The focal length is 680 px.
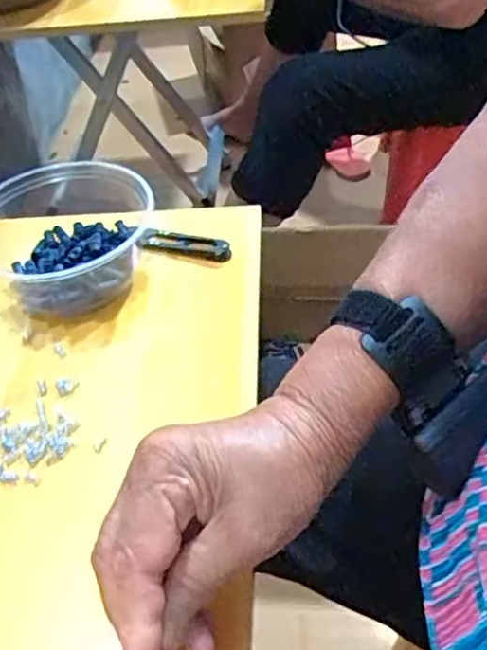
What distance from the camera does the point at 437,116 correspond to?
3.418 feet

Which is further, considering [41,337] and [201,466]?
[41,337]

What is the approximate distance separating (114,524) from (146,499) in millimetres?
27

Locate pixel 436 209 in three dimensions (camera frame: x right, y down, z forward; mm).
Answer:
(93, -56, 328)

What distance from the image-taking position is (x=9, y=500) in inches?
15.15

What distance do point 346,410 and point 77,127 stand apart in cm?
155.7

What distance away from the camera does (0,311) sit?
1.629ft

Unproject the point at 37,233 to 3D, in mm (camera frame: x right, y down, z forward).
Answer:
(-168, -75, 543)

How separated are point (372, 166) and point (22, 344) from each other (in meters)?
1.229

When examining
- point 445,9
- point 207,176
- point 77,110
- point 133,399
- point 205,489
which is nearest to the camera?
point 205,489

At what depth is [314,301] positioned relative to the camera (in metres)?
1.054

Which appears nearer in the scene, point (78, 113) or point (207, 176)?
point (207, 176)

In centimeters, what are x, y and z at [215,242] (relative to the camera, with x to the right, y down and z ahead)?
(-2.2, -6.4, 52.2)

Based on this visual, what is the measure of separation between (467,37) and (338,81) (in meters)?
0.194

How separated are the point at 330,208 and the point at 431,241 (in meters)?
1.117

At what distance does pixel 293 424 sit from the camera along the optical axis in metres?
0.305

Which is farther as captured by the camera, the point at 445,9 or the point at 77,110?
the point at 77,110

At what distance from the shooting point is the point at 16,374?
0.452 meters

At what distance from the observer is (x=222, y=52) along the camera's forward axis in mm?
1634

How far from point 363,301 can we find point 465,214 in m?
0.063

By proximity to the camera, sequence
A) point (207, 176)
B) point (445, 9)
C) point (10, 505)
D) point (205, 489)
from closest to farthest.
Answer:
point (205, 489)
point (10, 505)
point (445, 9)
point (207, 176)

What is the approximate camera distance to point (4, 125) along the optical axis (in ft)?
4.379

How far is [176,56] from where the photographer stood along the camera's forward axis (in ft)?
7.166
